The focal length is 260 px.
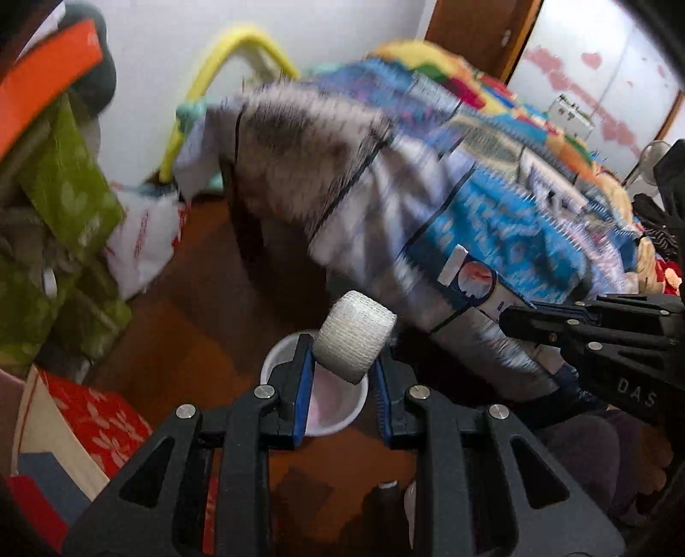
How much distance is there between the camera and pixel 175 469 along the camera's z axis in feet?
0.137

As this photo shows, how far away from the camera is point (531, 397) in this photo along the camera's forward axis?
358mm

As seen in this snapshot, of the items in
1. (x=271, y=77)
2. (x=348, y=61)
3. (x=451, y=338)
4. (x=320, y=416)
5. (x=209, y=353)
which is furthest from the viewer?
(x=348, y=61)

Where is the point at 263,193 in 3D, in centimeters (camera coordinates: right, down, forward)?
(-12.7, -13.2, 39.3)

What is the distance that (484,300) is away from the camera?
0.489ft

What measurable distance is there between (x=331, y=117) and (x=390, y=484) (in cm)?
71.3

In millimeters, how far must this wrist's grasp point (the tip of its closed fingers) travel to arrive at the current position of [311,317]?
571

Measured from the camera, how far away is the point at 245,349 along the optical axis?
2.017 ft

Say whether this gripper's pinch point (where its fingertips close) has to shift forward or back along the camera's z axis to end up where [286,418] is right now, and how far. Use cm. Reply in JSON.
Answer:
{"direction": "back", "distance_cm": 6.0}

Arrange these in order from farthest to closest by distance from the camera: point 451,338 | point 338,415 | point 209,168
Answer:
1. point 338,415
2. point 209,168
3. point 451,338

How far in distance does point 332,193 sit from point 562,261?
0.353 m

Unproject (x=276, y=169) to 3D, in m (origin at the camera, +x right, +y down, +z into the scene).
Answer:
(-0.096, -0.155, 0.350)

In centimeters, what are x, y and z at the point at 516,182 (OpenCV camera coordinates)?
(29.9, -16.2, 36.1)

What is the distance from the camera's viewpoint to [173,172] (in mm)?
369

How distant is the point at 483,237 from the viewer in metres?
0.307

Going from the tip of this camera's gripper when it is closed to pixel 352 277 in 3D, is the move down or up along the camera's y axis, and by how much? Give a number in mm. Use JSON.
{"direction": "up", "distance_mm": 34}

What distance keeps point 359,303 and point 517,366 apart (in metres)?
0.368

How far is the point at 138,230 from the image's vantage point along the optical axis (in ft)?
1.793

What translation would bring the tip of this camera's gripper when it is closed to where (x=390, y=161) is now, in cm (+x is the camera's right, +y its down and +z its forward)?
(5.9, -17.6, 16.9)

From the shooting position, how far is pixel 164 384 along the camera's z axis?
519 millimetres

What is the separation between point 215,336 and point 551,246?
74.3cm

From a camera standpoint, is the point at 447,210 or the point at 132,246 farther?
the point at 132,246

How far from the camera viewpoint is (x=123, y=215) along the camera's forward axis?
36.2cm

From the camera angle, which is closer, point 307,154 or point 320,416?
point 307,154

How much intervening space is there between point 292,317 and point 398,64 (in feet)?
2.714

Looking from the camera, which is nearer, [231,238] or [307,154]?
[307,154]

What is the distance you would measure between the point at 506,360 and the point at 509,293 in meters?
0.273
